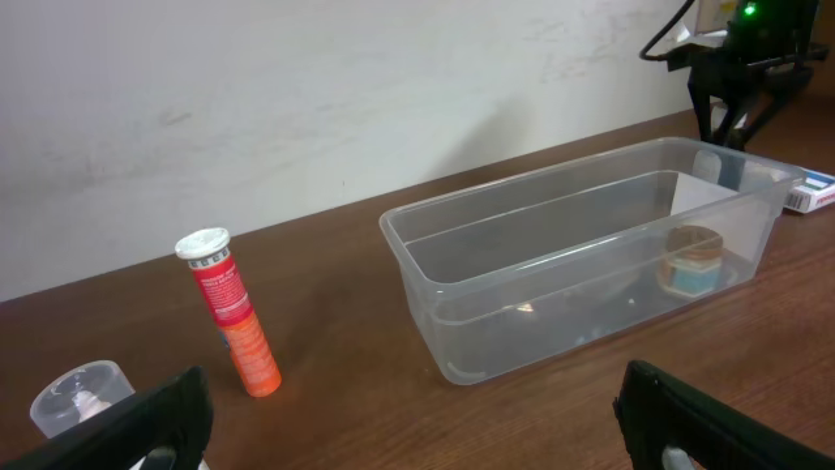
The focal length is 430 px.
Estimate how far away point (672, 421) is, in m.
0.076
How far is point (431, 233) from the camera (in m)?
0.380
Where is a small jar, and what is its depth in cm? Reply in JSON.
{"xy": [692, 261], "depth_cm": 33.3}
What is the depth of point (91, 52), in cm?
47.8
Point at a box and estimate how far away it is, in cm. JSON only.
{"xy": [546, 260], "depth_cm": 27.5}
